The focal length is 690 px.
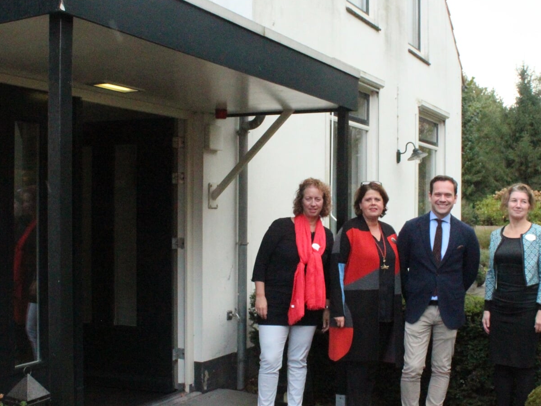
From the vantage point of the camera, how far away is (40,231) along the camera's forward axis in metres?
4.89

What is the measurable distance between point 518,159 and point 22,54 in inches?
1613

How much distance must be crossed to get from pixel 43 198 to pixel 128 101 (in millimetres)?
1140

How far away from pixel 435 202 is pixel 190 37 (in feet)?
6.96

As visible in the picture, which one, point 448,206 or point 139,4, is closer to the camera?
point 139,4

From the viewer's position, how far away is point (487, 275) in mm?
4973

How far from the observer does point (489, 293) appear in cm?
487

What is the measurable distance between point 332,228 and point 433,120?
14.9 feet

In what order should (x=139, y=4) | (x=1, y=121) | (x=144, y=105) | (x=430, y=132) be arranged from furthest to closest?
(x=430, y=132) → (x=144, y=105) → (x=1, y=121) → (x=139, y=4)

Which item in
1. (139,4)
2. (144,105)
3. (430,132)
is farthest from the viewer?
(430,132)

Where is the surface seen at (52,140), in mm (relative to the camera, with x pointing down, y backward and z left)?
(-282, -3169, 980)

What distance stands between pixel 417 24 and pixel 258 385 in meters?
7.91

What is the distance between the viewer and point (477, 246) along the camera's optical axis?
4935mm

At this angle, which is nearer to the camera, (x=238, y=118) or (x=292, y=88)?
(x=292, y=88)

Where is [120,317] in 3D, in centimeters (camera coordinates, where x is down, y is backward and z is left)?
(107, -652, 140)

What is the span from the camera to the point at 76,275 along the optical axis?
12.4ft

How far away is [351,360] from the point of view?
489 cm

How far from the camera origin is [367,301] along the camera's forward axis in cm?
487

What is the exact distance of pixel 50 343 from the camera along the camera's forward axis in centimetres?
321

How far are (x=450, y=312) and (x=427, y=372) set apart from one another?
2.56 ft

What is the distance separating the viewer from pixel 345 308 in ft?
16.1

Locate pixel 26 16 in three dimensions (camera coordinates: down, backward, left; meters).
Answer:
(-0.86, -3.28, 1.12)

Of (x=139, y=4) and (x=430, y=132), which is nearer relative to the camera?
(x=139, y=4)
